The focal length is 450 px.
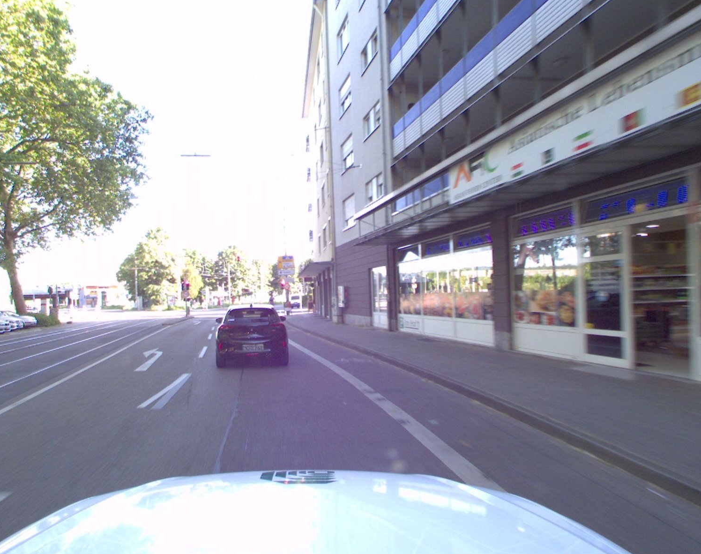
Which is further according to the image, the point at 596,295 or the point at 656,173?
the point at 596,295

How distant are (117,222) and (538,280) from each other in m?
32.7

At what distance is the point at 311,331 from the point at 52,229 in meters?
27.6

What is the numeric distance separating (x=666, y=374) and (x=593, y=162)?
10.8 ft

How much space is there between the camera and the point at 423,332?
15.0m

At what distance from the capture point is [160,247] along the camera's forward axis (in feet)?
251

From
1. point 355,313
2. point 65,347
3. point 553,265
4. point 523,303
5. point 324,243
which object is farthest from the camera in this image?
point 324,243

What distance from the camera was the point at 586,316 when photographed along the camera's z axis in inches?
347

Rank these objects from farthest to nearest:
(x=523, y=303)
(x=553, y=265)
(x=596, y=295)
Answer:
(x=523, y=303)
(x=553, y=265)
(x=596, y=295)

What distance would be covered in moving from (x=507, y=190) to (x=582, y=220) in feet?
7.46

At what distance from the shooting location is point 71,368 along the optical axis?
1005 cm

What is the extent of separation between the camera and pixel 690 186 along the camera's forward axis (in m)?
7.06

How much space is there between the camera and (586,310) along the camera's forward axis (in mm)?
8804

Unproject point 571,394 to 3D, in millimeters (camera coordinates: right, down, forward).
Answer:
(2880, 1563, 6446)

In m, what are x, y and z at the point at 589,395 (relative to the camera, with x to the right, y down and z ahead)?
(3.04, 1.54, 6.32)

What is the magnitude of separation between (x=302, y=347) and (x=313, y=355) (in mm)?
2434

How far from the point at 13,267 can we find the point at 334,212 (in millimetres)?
23636

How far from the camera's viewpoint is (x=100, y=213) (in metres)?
35.1

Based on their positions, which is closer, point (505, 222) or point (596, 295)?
point (596, 295)

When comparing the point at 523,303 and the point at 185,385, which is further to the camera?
the point at 523,303

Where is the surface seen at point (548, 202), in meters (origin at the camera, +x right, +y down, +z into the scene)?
(3.72, -1.40, 9.46)

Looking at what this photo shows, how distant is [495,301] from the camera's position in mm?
11281

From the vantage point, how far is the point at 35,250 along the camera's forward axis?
3799 centimetres
